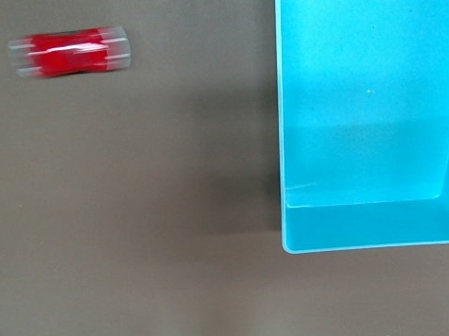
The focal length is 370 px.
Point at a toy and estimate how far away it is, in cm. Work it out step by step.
Pixel: (67, 53)
Edges: (11, 59), (129, 46)
Size in the image = sqrt((129 - 11)**2 + (59 - 46)**2) = 119 px
True size ~ 14.6 cm
Depth = focal length * true size / size in the image = 370 * 14.6 / 119 = 45.4 cm
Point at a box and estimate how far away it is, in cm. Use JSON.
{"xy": [387, 225], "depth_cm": 46.9}
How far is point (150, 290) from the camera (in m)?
0.593
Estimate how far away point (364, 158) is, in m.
0.482
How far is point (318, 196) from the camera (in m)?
0.509
